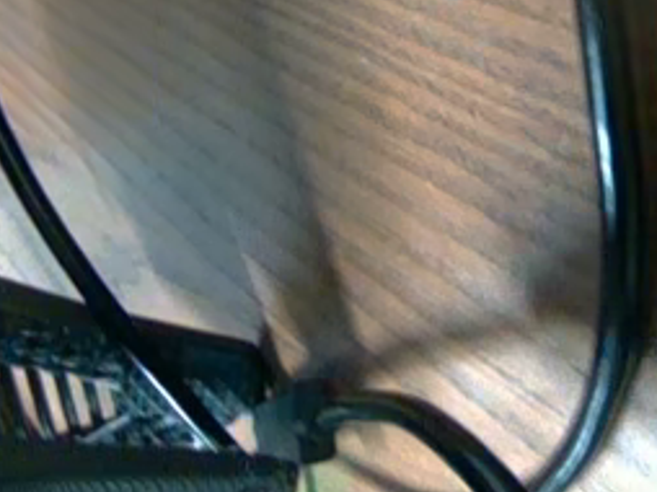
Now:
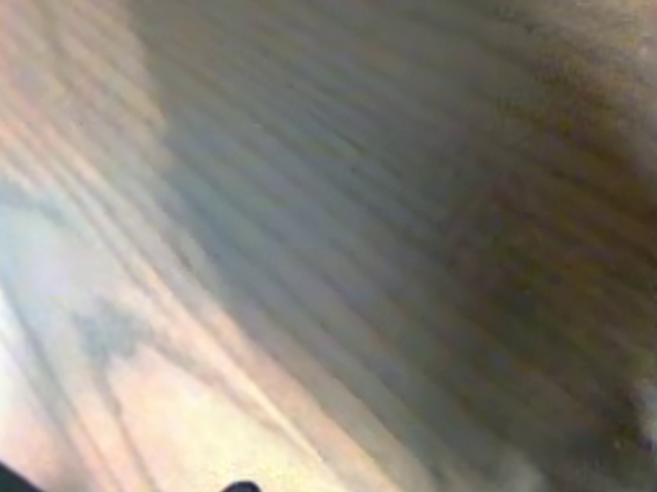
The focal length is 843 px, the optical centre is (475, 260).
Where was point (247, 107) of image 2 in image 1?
[178, 6]
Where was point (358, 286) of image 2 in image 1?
[299, 166]
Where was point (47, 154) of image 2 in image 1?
[33, 99]
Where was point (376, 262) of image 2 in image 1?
[309, 138]
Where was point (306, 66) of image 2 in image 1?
out of view
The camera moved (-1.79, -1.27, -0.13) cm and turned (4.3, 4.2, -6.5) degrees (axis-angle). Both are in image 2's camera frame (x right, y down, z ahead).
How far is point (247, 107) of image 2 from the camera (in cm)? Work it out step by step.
In image 1: (178, 6)
Lens distortion: small
Without the rotation = (178, 6) rotated by (-4.3, -4.2, 6.5) degrees = (142, 32)
Shift in x = 142 − 247 = -105 px
Pixels from centre = 142 − 475 = -333 px
Depth = (focal length × move right − pixels from centre × move ahead) ÷ shift = (843 × (-1.79) − (-333) × (-0.13)) ÷ (-105) = (-1508.97 − 43.29) ÷ (-105) = -1552.26 ÷ (-105) = 14.8 cm
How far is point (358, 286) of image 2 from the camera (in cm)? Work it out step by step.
In image 1: (299, 166)
Lens distortion: small
Without the rotation = (299, 166) rotated by (-4.3, -4.2, 6.5) degrees = (243, 205)
Shift in x = 243 − 358 = -115 px
Pixels from centre = 243 − 475 = -232 px
Depth = (focal length × move right − pixels from centre × move ahead) ÷ shift = (843 × (-1.79) − (-232) × (-0.13)) ÷ (-115) = (-1508.97 − 30.16) ÷ (-115) = -1539.13 ÷ (-115) = 13.4 cm
